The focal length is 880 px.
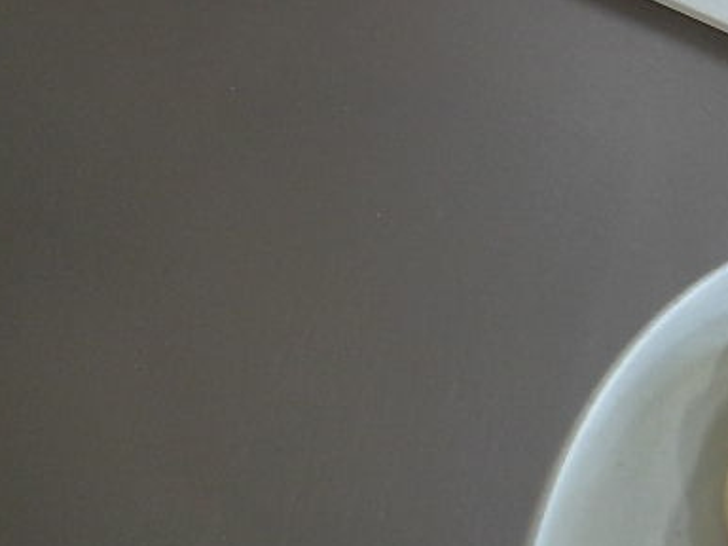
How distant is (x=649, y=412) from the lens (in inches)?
7.32

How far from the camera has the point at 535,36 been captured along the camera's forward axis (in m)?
0.41

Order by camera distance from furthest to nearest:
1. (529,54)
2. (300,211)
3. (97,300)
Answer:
(529,54) → (300,211) → (97,300)

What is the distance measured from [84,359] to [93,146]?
83mm

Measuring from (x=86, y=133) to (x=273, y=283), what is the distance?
9.3 centimetres

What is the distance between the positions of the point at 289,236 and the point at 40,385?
0.355 ft

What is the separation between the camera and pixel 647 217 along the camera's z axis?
0.40m

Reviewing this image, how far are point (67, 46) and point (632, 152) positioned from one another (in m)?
0.25

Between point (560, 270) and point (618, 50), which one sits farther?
point (618, 50)

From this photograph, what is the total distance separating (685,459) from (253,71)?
253mm

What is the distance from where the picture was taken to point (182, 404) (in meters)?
0.34

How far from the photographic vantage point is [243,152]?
368 mm

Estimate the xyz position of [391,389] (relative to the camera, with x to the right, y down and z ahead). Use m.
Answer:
(0.011, 0.048, 0.361)

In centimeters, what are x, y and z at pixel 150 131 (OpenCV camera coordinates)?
(-8.5, -5.7, 36.1)

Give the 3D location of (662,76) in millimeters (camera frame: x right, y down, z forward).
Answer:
(146, -96, 420)

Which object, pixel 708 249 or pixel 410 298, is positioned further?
pixel 708 249

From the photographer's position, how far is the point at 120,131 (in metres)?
0.36

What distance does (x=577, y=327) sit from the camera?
0.38 metres

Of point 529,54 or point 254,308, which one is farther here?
point 529,54

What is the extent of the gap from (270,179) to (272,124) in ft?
0.08

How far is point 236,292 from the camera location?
35.5 centimetres

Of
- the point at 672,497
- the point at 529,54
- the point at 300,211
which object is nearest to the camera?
the point at 672,497

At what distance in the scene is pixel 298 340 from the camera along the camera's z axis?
1.170ft
